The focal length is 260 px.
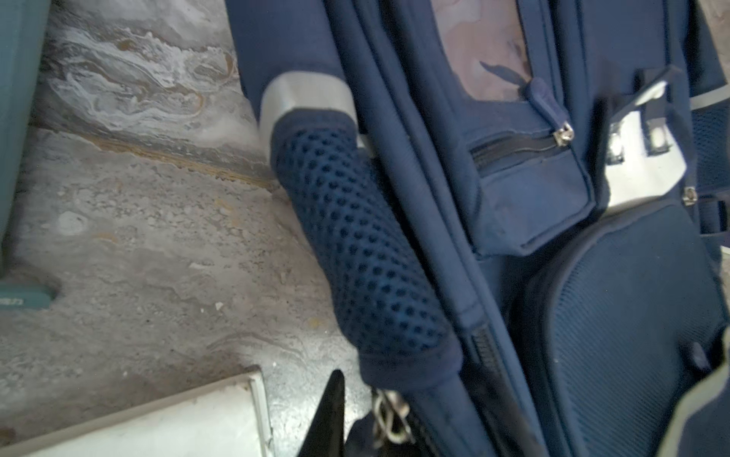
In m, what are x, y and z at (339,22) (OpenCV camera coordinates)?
(-0.005, -0.058, 0.075)

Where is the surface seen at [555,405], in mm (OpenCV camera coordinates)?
(71, 57, 92)

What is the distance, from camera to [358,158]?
0.220ft

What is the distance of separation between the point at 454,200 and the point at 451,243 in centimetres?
1.7

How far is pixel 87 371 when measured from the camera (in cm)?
11.3

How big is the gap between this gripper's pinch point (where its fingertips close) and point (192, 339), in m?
0.09

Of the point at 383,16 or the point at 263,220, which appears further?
the point at 263,220

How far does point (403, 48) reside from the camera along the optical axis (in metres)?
0.08

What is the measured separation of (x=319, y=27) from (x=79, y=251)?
0.448 ft

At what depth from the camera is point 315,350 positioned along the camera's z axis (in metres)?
0.15

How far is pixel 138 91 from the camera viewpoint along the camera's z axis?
126 mm

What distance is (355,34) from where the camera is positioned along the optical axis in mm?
75

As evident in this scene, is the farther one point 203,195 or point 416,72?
point 203,195

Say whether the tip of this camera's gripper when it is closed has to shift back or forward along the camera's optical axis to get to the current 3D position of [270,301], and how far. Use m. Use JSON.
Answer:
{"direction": "forward", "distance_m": 0.046}

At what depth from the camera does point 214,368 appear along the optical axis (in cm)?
12.9

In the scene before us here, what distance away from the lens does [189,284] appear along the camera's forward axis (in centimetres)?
12.8

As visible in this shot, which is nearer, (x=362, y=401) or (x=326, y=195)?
(x=326, y=195)

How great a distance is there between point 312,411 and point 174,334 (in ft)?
0.27

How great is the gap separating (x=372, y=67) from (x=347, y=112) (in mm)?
18

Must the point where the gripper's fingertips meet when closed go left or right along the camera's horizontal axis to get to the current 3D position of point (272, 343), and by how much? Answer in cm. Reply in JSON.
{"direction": "left", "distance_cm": 4.6}

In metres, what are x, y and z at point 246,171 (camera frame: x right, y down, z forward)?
(-0.061, -0.032, 0.140)

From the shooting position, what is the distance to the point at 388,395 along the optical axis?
0.210 feet

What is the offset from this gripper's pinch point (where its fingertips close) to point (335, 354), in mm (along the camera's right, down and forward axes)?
(-12, 14, 56)

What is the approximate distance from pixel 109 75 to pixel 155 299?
0.10m
